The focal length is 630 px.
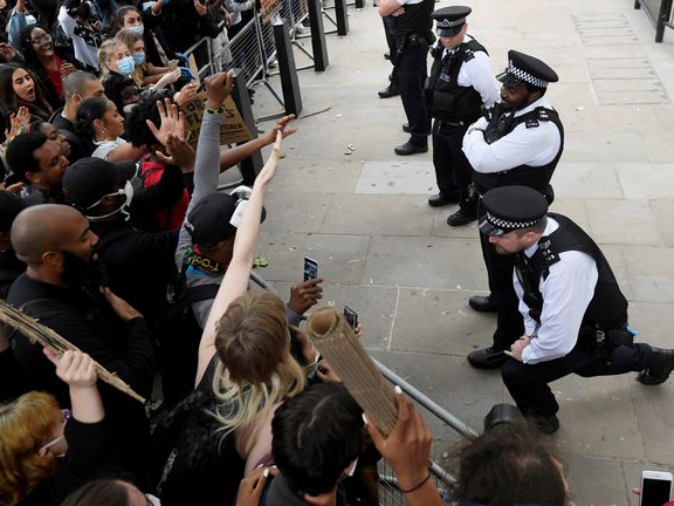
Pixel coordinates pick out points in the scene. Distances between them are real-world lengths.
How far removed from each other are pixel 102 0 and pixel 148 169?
15.4 ft

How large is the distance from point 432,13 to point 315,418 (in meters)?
5.07

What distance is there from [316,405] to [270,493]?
0.30 metres

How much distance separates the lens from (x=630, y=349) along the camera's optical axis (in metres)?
3.61

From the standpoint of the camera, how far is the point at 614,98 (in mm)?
7894

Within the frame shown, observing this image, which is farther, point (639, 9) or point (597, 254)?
point (639, 9)

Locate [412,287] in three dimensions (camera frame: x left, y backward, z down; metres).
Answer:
(-0.62, -5.18, 0.28)

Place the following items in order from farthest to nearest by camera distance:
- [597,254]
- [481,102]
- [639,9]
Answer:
[639,9] > [481,102] > [597,254]

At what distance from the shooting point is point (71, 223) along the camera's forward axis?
2753 mm

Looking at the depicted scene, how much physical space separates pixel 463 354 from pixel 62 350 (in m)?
3.01

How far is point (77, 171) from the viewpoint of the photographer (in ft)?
10.6

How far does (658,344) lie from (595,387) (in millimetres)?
646

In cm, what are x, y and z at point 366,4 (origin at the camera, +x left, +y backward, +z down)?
(-61, -1291, -509)

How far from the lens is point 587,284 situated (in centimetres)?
312

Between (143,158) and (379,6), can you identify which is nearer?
(143,158)

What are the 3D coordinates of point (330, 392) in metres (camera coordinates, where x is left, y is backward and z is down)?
(0.02, -1.90, 0.42)

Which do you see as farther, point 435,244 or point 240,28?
point 240,28

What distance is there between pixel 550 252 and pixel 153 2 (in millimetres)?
6262

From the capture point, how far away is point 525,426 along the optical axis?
2061mm

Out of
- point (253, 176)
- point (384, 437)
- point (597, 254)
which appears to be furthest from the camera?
point (253, 176)

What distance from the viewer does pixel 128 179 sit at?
3618 millimetres

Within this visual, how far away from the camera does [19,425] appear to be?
2.13 meters

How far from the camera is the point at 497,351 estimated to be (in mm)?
4305
